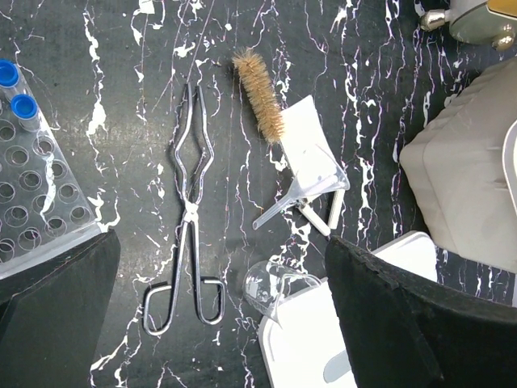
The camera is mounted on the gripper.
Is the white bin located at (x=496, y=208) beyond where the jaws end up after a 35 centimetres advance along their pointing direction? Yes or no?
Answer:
No.
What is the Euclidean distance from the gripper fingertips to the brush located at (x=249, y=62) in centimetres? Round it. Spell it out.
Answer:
Twenty-three centimetres.
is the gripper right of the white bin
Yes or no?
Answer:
No.
